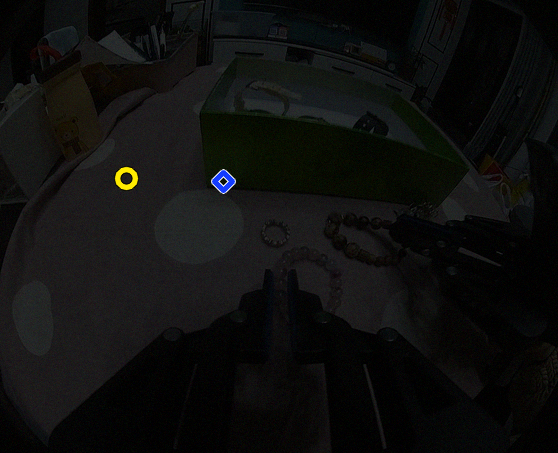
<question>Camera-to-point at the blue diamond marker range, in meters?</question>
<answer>0.176</answer>
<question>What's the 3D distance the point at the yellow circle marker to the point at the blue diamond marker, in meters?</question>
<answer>0.106</answer>
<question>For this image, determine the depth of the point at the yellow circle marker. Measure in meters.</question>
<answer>0.171</answer>
